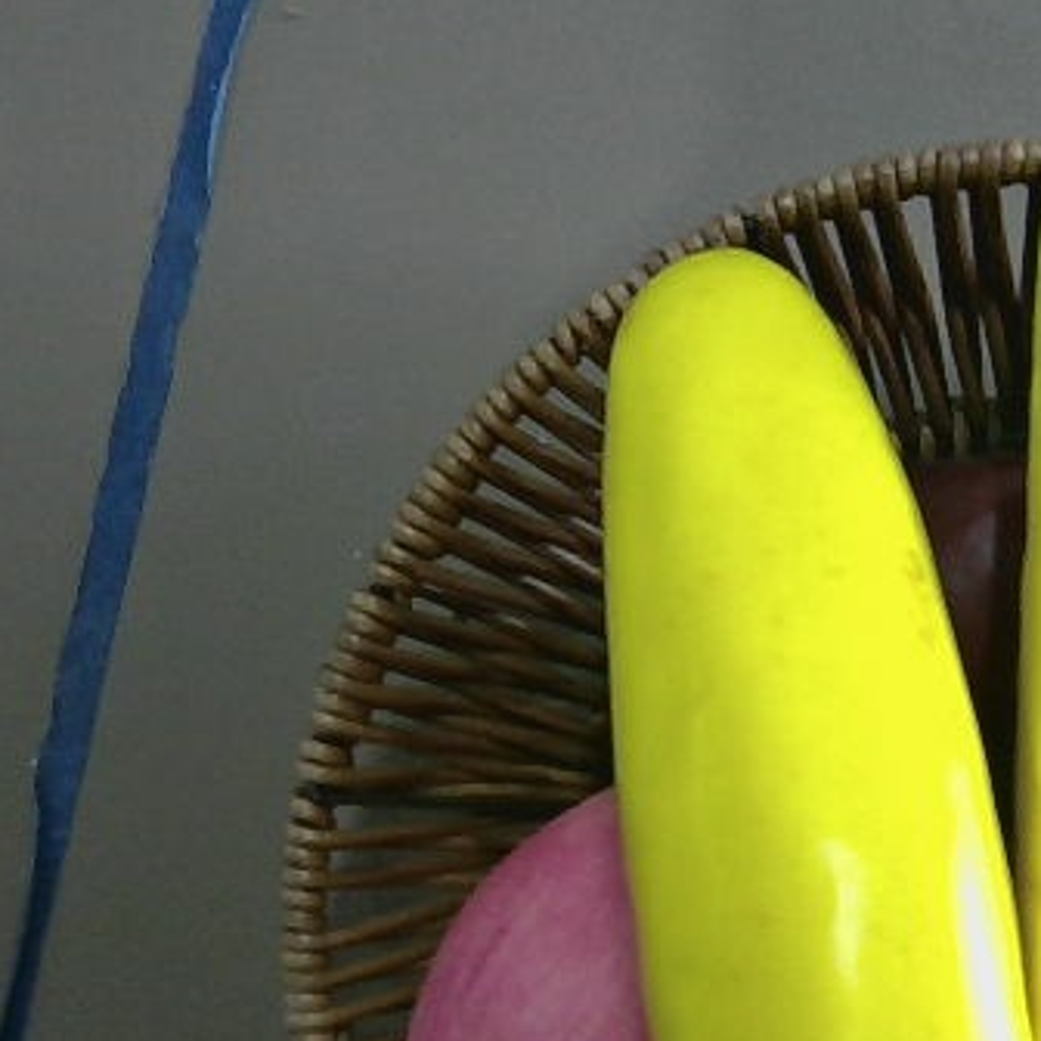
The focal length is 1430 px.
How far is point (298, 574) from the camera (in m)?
0.27
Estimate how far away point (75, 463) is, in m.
0.28
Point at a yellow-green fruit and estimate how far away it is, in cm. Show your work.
Pixel: (816, 859)
Opposite edges: (621, 790), (977, 737)
Size in pixels = √((977 - 621)² + (790 - 737)²) = 360 px
Physical size ≈ 4.0 cm
Depth = focal length · physical size / size in pixels = 1430 · 4.0 / 360 = 15.9 cm
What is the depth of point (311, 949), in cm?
22.2
